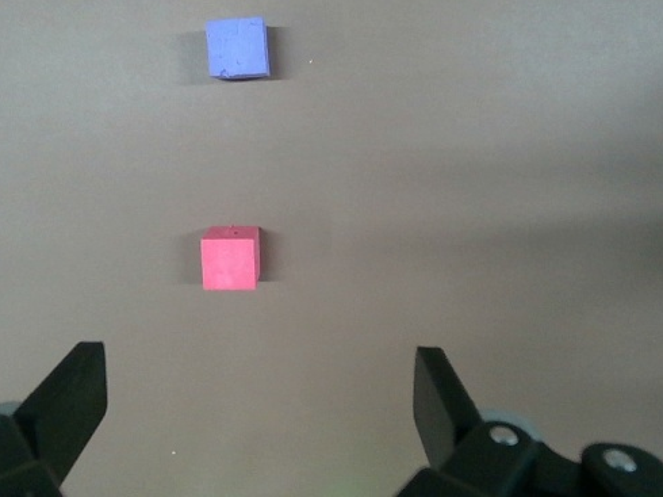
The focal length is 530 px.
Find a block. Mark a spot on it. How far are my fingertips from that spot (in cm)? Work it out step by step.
Where the fingertips would meet: at (260, 376), depth ≈ 16.4 cm
Block: at (227, 247), depth ≈ 58.8 cm
Ahead = object depth - fingertip depth = 58.8 - 16.4 = 42.4 cm
Right of the fingertips ≈ -6.3 cm
Down from the fingertips ≈ 1.5 cm
Total distance = √(ahead² + right² + down²) = √(42.4² + (-6.3)² + 1.5²) = 42.9 cm
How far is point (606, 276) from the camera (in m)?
0.641
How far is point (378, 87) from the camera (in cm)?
61.8
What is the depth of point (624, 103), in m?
0.613
